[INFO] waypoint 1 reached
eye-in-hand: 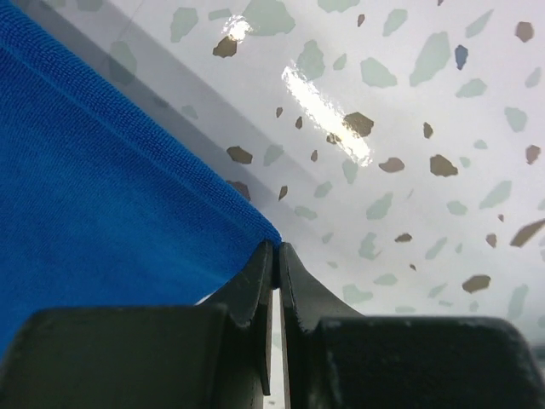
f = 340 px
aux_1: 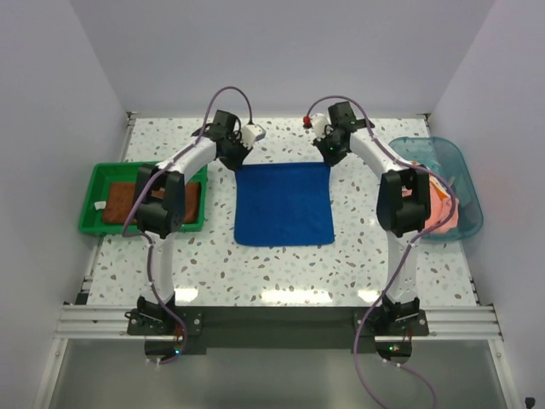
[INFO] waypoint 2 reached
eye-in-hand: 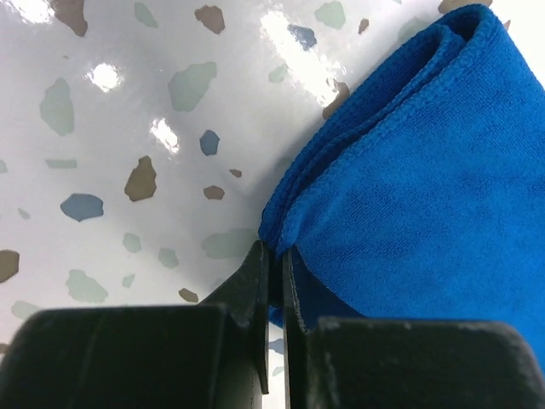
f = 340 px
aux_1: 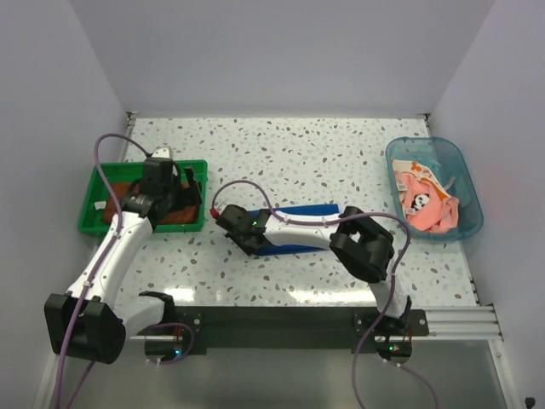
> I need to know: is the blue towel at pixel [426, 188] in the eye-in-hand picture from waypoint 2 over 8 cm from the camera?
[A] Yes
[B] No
A
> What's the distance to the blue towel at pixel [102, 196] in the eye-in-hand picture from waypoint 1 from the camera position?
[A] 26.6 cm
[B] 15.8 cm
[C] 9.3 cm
B
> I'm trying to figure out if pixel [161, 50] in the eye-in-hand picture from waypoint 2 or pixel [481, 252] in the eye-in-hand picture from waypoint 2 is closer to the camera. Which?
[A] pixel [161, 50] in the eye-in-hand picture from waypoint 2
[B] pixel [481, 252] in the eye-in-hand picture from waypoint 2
A
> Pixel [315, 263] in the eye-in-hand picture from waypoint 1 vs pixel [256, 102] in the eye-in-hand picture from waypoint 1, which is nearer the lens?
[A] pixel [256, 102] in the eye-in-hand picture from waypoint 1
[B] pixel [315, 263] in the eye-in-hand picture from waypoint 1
A
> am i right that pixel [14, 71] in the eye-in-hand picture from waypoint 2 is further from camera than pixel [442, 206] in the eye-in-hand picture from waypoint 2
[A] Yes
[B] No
B
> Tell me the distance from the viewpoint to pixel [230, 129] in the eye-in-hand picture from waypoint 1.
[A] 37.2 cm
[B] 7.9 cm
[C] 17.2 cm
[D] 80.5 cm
C
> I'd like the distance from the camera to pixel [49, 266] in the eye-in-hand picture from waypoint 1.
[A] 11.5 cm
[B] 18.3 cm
B
